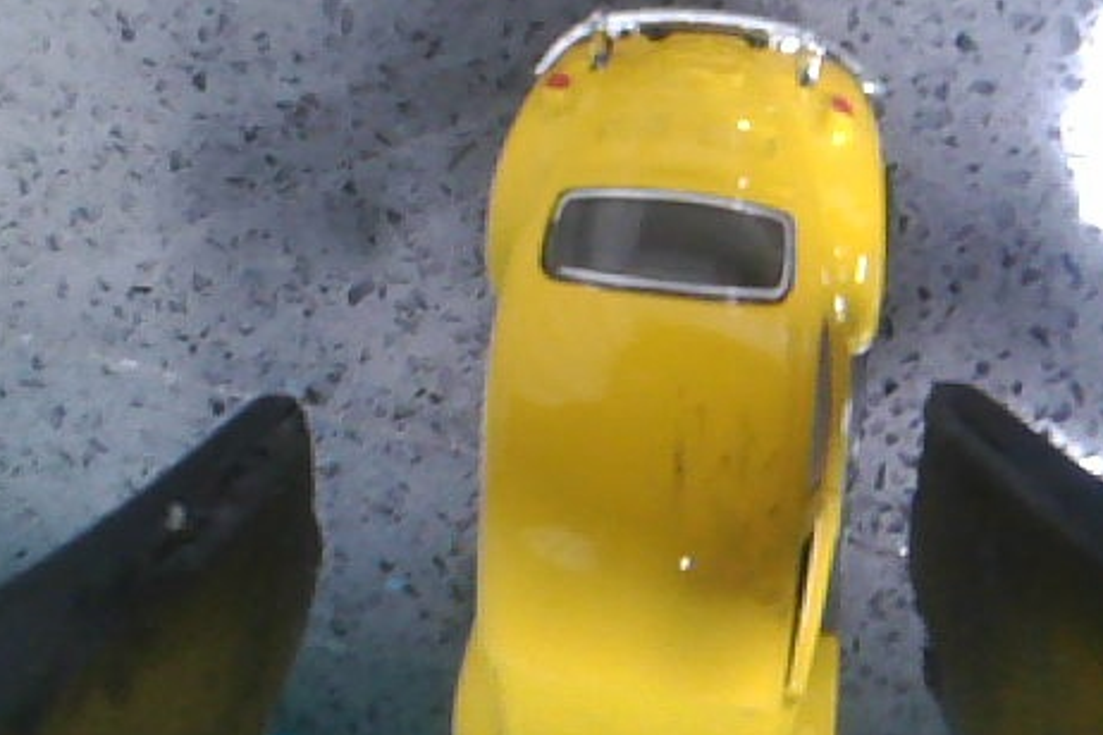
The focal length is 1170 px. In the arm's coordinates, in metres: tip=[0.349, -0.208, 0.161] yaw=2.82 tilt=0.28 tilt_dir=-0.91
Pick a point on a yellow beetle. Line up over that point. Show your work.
Yellow beetle: at (688, 199)
Spot straight below the gripper: (599, 532)
Gap right in the picture ≈ 0.007 m
Gap up in the picture ≈ 0.034 m
Picture right, in the arm's axes = (cos(yaw), sin(yaw)) = (cos(2.82), sin(2.82)) = (-0.949, 0.316)
Picture up, in the arm's axes = (-sin(yaw), cos(yaw)) = (-0.316, -0.949)
Move = gap right × picture right + gap up × picture up = 0.007 × (-0.949, 0.316) + 0.034 × (-0.316, -0.949) = (-0.017, -0.030) m
New position = tip + move = (0.349, -0.208) + (-0.017, -0.030) = (0.332, -0.238) m
Distance to move = √((-0.017)² + (-0.030)²) = 0.034 m
Lined up to begin with (within 0.02 m)? 0.034 ≥ 0.02, so no
